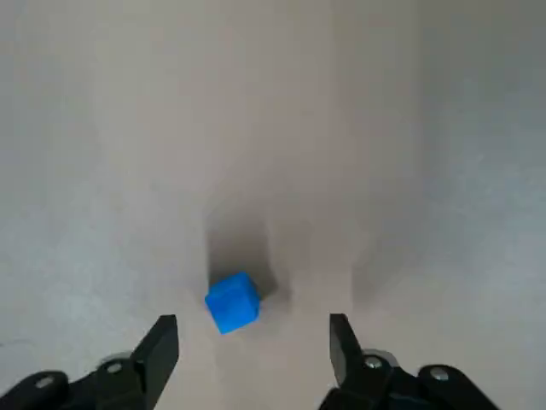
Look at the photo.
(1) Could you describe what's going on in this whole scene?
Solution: A single small blue block sits on a plain, pale surface, with a soft shadow beside it. Two black gripper fingers reach in from the bottom edge of the view, spread apart, and nothing is held between them.
(2) Planning a pinch grasp on the small blue magnetic cube at (232, 302): how wide is it?
Solution: 25mm
(3) Need depth of the small blue magnetic cube at (232, 302) from the camera.
Solution: 156mm
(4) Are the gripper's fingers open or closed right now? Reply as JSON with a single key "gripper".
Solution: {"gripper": "open"}
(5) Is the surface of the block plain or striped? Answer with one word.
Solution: Plain
